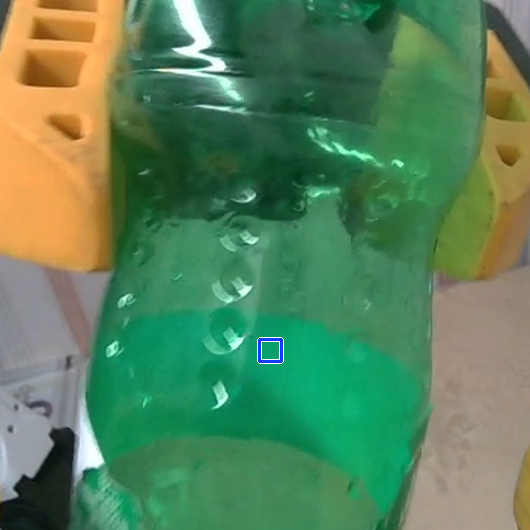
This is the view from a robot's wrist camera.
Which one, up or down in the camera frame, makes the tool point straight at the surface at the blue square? Up
